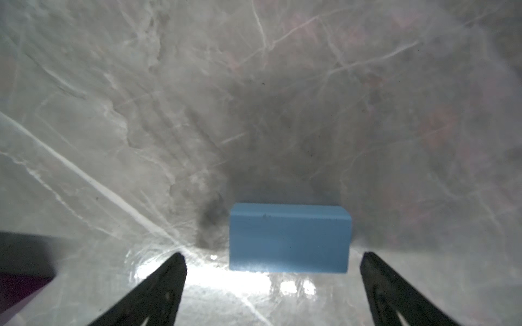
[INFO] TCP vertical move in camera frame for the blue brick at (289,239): up
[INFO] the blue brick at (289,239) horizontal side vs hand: right
